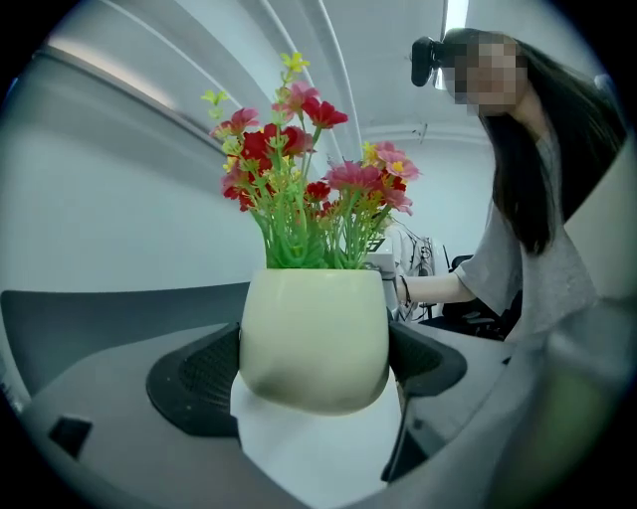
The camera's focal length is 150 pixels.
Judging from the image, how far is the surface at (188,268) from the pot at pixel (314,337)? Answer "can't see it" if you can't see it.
734 millimetres
